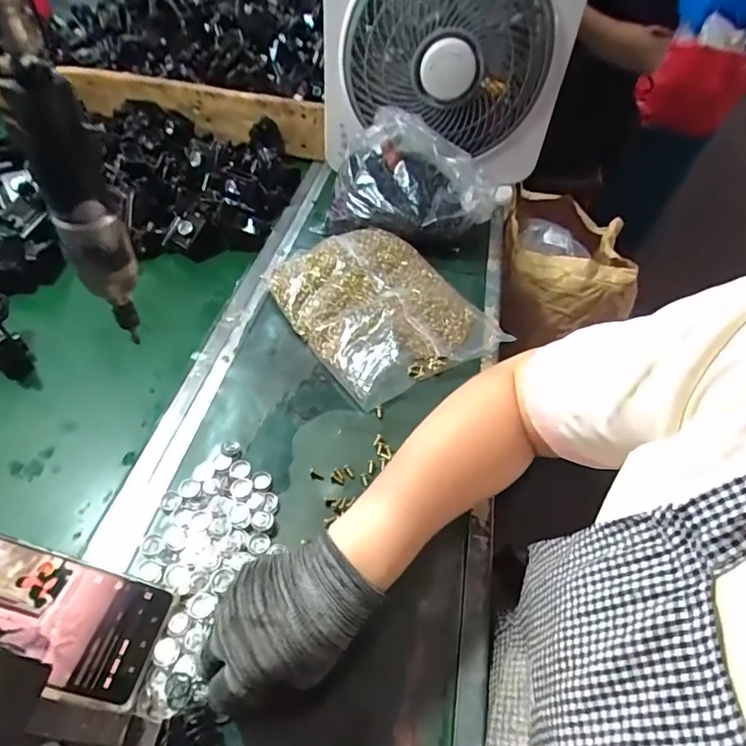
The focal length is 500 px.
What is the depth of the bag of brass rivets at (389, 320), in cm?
58.8
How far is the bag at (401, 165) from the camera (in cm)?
66.3
